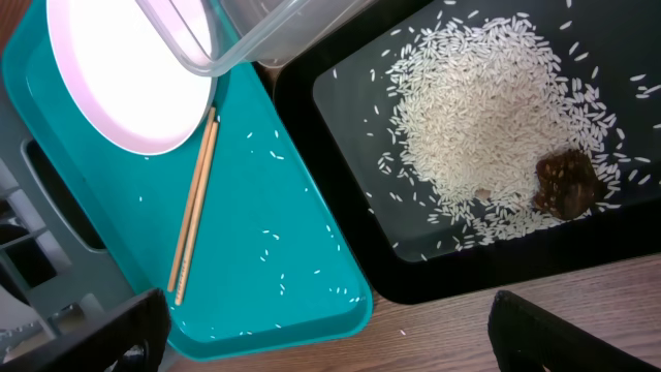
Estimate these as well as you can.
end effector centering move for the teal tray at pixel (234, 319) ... left by 4.2 inches / down by 8.8 inches
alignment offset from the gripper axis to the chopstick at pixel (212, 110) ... left by 4.0 inches / up by 0.4 inches
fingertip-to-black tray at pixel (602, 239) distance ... 8.2 inches
